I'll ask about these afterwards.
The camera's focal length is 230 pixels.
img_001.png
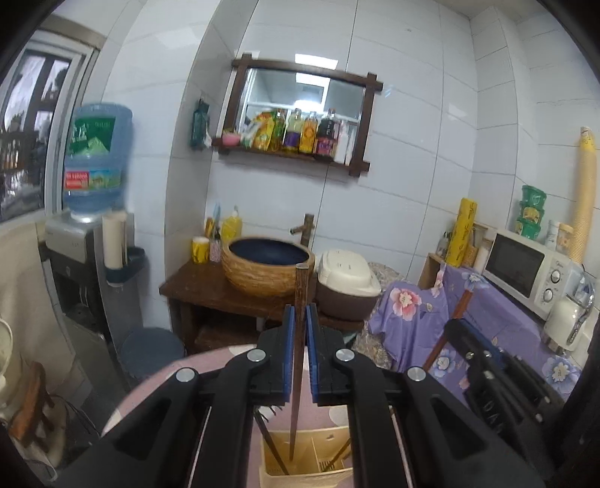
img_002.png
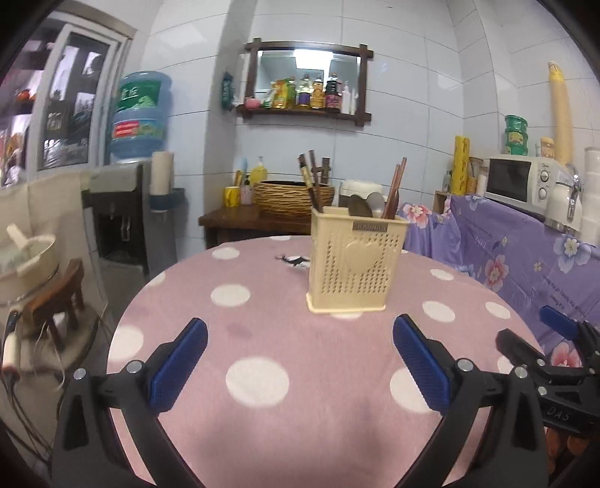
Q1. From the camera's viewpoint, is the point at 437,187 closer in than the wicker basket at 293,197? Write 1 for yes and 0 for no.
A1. 0

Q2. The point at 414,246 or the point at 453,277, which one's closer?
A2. the point at 453,277

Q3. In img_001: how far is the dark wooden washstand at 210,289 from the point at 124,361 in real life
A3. 492 millimetres

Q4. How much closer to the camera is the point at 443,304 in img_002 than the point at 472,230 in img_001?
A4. 578 millimetres

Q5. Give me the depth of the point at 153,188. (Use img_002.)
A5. 728 millimetres

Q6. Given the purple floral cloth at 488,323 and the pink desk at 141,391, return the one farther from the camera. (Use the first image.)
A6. the purple floral cloth

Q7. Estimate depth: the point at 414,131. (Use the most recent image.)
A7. 1166 millimetres

